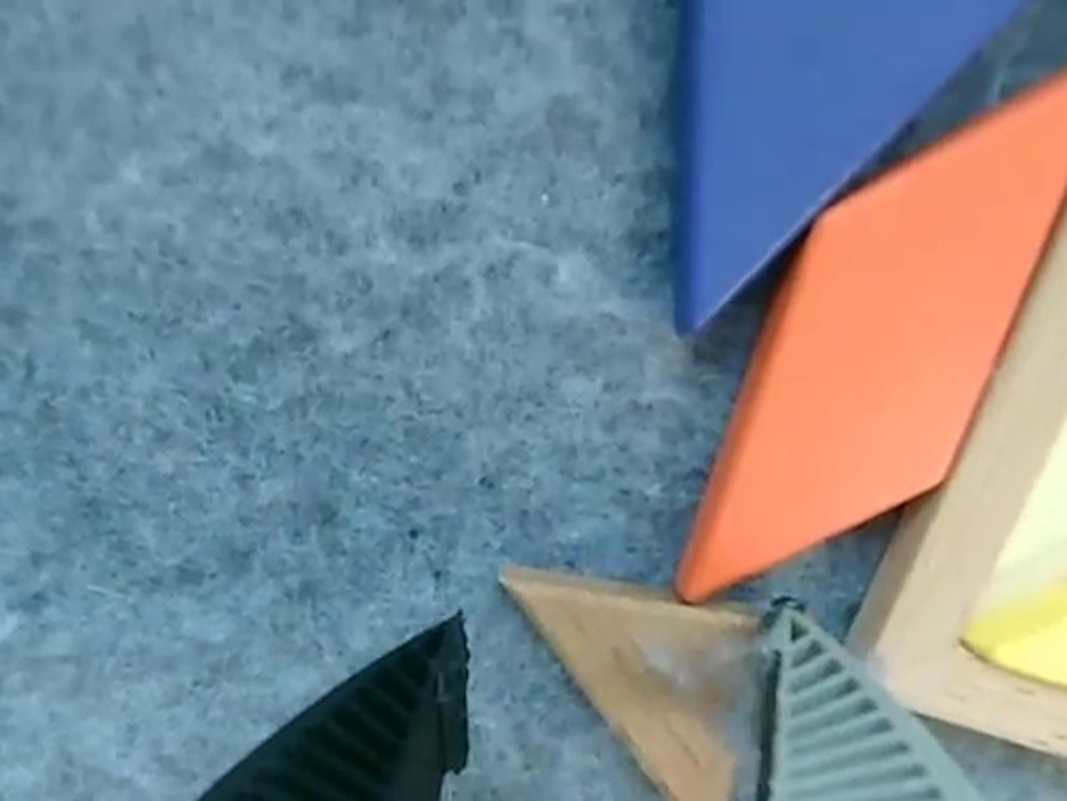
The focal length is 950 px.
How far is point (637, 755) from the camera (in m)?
0.13
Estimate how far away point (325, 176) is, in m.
0.11
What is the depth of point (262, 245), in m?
0.11
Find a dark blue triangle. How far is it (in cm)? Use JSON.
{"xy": [804, 116], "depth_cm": 10.0}
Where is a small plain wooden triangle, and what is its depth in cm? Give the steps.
Pixel: (654, 684)
Edge pixels: (604, 715), (750, 605)
Apparent span = √((750 − 604)² + (715 − 605)²) = 183 px
Physical span ≈ 2.5 cm
Depth = focal length × physical span / apparent span = 950 × 2.5 / 183 = 13.0 cm
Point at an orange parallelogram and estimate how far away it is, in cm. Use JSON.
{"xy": [897, 338], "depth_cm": 10.6}
